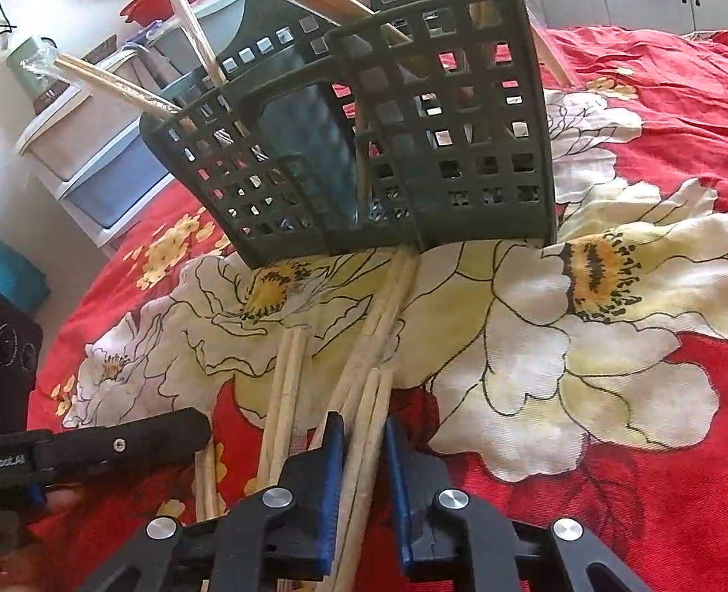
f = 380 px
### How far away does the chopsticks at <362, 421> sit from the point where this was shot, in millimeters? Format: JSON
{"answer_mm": 120}

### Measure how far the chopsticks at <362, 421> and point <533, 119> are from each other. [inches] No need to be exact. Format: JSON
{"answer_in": 5}

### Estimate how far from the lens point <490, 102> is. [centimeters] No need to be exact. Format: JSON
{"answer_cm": 11}

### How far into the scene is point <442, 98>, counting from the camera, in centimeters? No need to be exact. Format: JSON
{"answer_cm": 11}

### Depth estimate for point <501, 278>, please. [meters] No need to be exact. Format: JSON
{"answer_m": 0.14}

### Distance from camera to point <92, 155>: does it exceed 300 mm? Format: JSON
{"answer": true}

